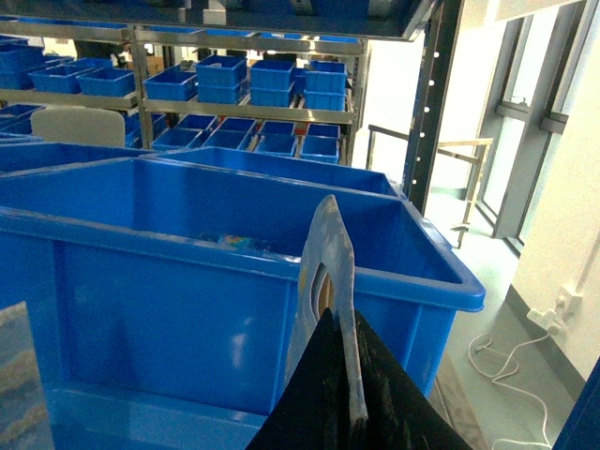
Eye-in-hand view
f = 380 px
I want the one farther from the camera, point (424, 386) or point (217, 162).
point (217, 162)
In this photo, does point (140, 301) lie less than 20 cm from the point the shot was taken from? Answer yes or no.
No
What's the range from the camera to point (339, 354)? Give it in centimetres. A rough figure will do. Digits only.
8
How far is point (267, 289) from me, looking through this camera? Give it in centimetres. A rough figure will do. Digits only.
28
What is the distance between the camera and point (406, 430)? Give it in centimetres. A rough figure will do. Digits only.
6
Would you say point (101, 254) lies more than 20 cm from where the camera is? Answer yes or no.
Yes
